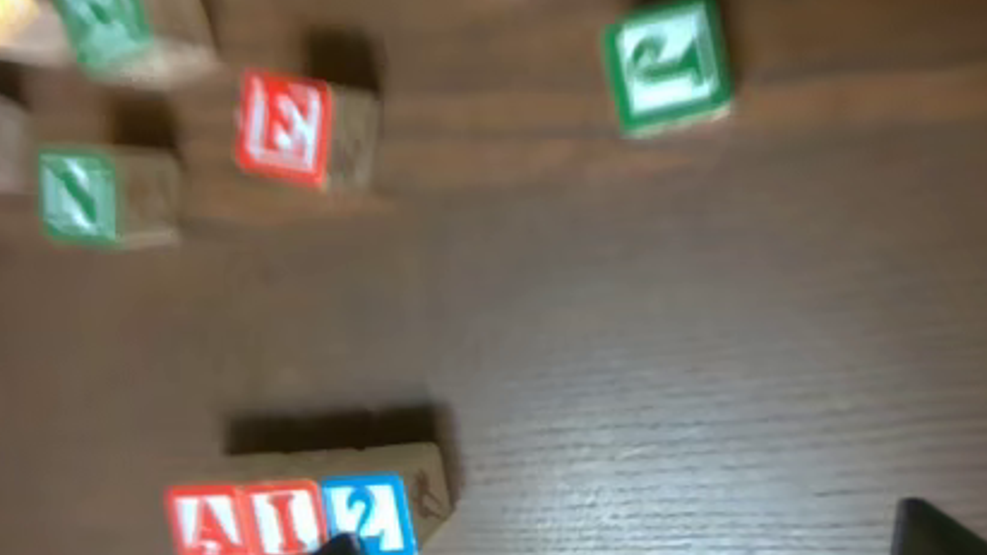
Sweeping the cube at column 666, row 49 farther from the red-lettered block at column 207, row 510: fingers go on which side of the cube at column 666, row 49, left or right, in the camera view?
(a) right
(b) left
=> (b)
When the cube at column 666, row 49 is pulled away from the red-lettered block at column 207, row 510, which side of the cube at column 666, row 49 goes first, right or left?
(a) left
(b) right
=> (b)
